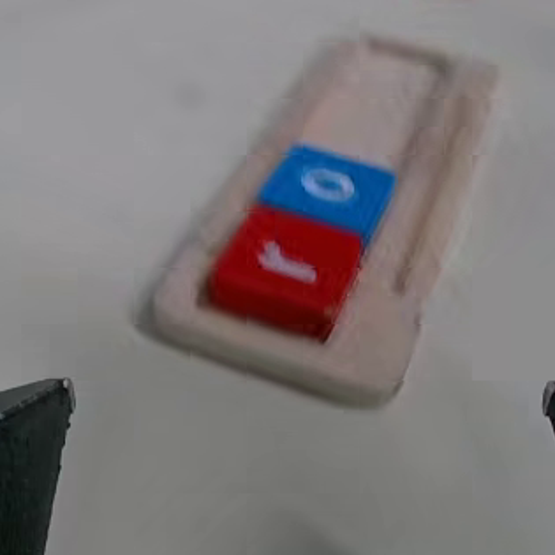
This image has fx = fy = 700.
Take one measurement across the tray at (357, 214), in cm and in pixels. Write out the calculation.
Actual size ≈ 6.2 cm
Edges: (233, 171), (447, 246)
Apparent size = √((447 − 233)² + (246 − 171)²) = 227 px
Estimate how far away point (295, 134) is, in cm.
21.1
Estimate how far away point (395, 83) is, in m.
0.236
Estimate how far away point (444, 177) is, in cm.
19.9
